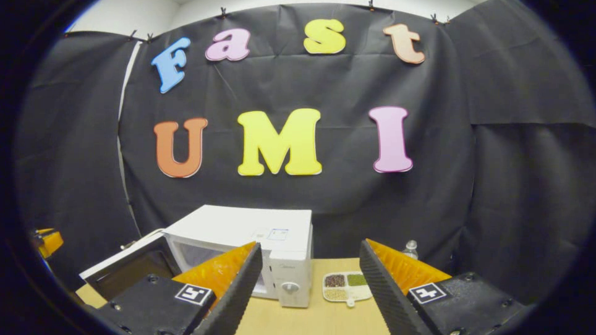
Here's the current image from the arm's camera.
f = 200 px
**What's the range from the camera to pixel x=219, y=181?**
About 0.831 metres.

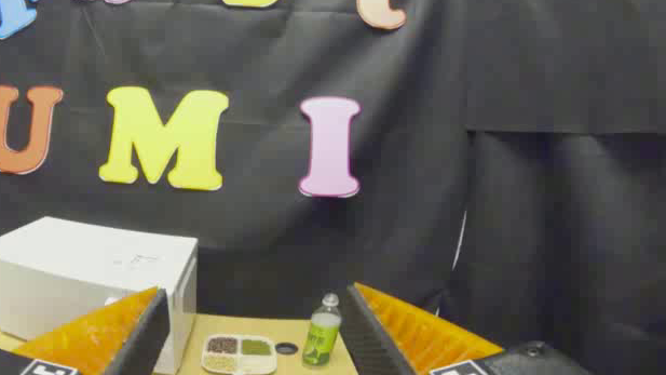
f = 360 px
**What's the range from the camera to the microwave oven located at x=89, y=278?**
About 0.456 metres.

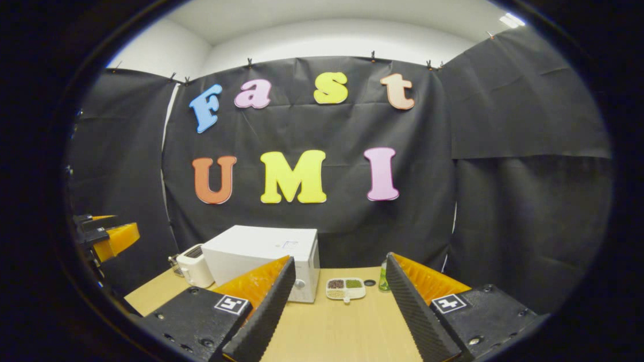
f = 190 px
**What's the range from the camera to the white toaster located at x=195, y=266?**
About 0.535 metres.

